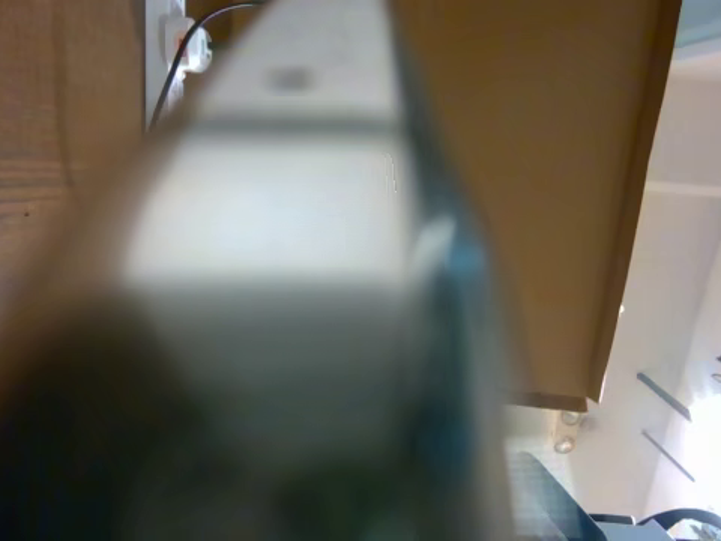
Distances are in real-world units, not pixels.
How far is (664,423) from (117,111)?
3.164 meters

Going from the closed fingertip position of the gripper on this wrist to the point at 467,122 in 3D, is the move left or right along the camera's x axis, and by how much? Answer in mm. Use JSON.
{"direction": "right", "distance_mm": 200}

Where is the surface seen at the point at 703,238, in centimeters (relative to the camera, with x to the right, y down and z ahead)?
(167.9, -15.8, 240.3)

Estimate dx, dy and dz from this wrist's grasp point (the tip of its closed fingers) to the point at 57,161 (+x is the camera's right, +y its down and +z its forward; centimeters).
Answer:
(-22.4, -11.6, 26.3)

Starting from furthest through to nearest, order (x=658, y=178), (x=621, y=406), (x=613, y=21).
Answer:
(x=621, y=406) > (x=658, y=178) > (x=613, y=21)

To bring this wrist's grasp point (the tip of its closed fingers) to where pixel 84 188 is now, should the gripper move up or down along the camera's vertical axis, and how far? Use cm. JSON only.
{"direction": "up", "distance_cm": 10.2}

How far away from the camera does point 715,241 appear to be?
2.406m

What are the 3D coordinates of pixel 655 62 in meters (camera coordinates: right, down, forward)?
(0.523, -0.369, 0.868)

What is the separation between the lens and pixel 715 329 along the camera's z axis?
93.78 inches

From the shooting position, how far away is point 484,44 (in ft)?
2.866

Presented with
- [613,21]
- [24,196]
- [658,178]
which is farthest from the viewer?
[658,178]

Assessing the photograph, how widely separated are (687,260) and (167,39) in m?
2.672

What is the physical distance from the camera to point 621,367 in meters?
2.645

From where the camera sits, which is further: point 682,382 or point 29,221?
point 682,382

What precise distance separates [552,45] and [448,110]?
0.211 m

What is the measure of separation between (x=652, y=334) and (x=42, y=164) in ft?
9.435

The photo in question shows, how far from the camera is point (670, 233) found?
239.6cm

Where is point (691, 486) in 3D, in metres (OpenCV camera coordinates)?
(1.699, 1.107, 2.513)

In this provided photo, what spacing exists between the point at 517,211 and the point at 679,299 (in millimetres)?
2077

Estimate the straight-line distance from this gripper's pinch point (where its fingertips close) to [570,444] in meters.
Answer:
3.105

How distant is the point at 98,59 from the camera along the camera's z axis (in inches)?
16.06

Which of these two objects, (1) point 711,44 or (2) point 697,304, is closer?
(1) point 711,44

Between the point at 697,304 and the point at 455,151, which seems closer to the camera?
the point at 455,151

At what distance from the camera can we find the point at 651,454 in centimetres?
280.8

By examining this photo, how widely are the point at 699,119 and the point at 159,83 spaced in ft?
7.238

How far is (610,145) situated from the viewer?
35.55 inches

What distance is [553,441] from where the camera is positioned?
2802mm
